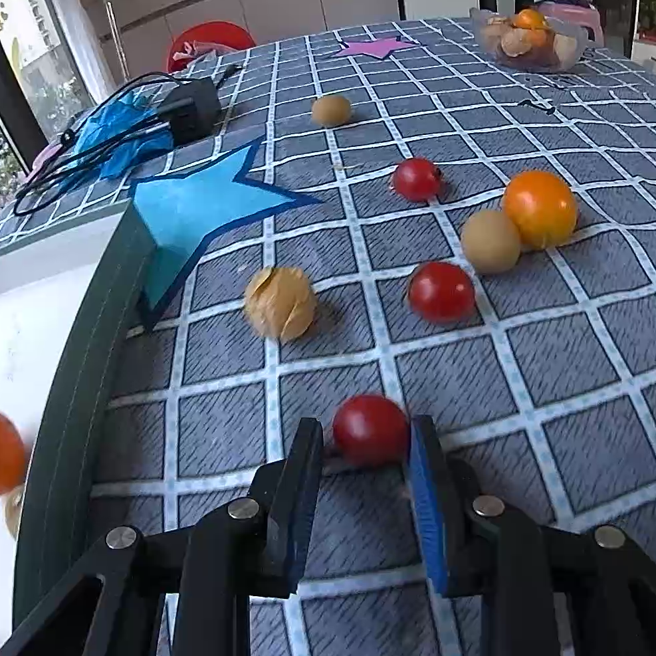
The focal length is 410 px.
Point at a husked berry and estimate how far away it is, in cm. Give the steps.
Pixel: (280, 302)
Edge pixels: (278, 341), (282, 266)
Span in pixels = sqrt((282 - 278)^2 + (341 - 266)^2) = 75 px
True span ≈ 2.8 cm
Distance from the camera = focal length * true span / span in pixels = 410 * 2.8 / 75 = 15.3 cm
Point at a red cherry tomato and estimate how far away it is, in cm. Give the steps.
Pixel: (371, 438)
Edge pixels: (370, 393), (370, 466)
Span in pixels = 466 - 393 = 73 px
True span ≈ 2.2 cm
Distance from the camera = focal length * true span / span in pixels = 410 * 2.2 / 73 = 12.4 cm
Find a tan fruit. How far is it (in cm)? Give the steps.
Pixel: (490, 240)
Edge pixels: (475, 212), (505, 272)
Span in pixels = sqrt((505 - 475)^2 + (272 - 212)^2) = 67 px
True span ≈ 2.7 cm
Distance from the camera = focal length * true span / span in pixels = 410 * 2.7 / 67 = 16.5 cm
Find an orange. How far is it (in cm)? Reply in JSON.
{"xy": [540, 209], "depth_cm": 15.3}
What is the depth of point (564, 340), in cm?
14.2
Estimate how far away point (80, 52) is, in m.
1.027
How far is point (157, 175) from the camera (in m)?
0.270
